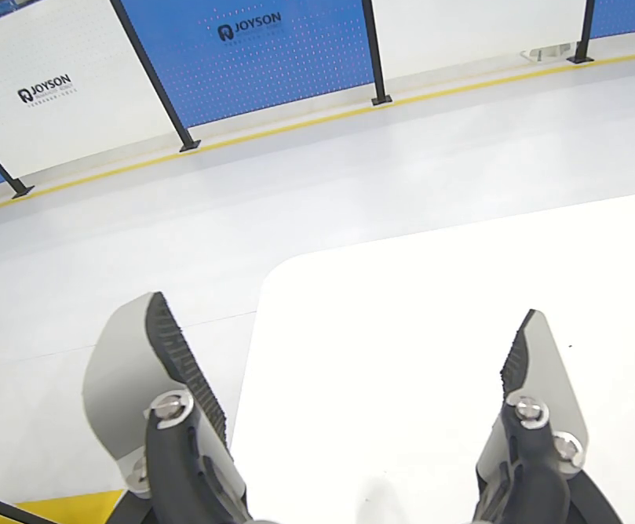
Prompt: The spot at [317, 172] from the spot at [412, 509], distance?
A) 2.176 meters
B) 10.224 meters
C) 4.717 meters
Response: A

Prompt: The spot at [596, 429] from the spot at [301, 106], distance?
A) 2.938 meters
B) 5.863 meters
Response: A

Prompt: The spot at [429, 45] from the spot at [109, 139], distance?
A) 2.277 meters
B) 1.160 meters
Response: A

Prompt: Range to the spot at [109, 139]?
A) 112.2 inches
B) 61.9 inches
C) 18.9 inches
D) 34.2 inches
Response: A

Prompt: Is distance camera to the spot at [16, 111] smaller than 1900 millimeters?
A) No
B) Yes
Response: A

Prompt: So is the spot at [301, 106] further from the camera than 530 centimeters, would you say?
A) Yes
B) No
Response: B

